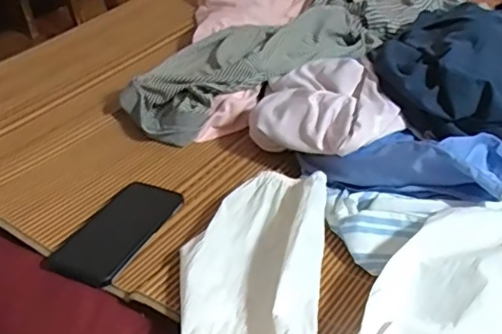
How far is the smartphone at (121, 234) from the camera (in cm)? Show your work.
Opposite edges: (70, 279), (168, 189)
Real size across the view ≈ 15.0 cm
Size in pixels = √((168 − 70)² + (279 − 189)²) = 133 px
Focal length ≈ 560 px
Depth = focal length × real size ÷ size in pixels = 560 × 15.0 ÷ 133 = 63.2 cm
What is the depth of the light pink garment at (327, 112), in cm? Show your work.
Opposite edges: (248, 123), (405, 123)
Real size across the view ≈ 20.7 cm
Size in pixels = 405 − 248 = 157 px
Depth = focal length × real size ÷ size in pixels = 560 × 20.7 ÷ 157 = 73.8 cm
